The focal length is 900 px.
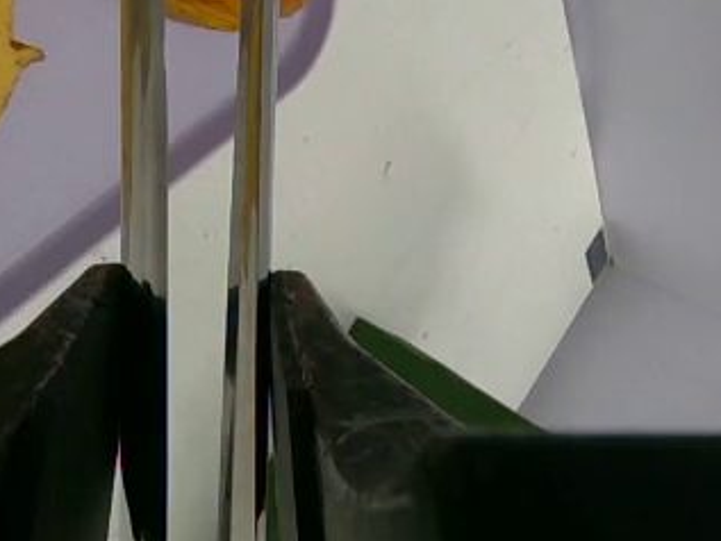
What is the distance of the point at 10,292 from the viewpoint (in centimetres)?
29.3

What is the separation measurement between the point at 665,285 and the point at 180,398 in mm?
745

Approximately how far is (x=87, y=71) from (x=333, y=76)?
5.95 inches

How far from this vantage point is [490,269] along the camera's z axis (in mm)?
721

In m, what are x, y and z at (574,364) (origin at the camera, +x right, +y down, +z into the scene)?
(0.238, 0.105, 1.073)

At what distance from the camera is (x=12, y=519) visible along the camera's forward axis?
0.070 metres

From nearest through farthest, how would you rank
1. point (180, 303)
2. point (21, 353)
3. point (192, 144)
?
point (21, 353), point (192, 144), point (180, 303)

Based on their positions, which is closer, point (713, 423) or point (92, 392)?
point (92, 392)

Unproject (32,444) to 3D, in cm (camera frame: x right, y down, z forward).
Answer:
(-2.9, 1.6, 7.8)

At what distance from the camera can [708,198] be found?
76.7 centimetres

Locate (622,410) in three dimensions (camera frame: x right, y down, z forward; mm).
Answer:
(282, 151, 1047)

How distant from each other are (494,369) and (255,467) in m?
0.764

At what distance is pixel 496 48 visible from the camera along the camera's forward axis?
1.760 ft

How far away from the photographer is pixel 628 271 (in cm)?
107.9

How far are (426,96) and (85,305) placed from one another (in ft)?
1.284

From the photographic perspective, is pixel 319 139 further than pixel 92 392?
Yes

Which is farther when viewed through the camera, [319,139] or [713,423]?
[713,423]

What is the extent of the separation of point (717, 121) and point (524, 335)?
31.9cm

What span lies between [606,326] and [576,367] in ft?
0.190

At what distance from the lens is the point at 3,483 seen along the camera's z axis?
67 mm

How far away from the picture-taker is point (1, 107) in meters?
0.231

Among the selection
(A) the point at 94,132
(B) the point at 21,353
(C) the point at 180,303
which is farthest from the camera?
(C) the point at 180,303

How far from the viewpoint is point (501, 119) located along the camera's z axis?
0.593 meters
